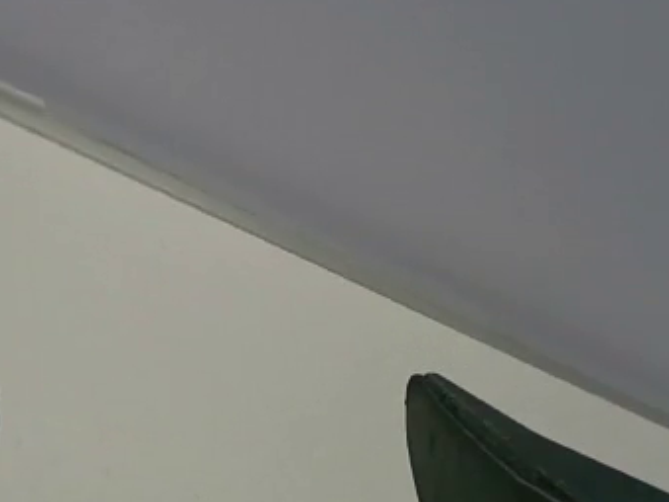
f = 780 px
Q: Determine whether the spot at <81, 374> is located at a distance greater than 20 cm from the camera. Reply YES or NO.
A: YES
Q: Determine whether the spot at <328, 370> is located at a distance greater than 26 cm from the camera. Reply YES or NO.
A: YES
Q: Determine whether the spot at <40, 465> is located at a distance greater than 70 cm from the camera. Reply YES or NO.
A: NO
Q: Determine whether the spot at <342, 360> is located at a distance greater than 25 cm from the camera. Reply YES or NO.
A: YES
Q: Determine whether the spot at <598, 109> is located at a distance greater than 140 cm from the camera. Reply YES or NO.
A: NO
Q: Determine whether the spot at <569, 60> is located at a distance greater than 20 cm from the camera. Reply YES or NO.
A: YES
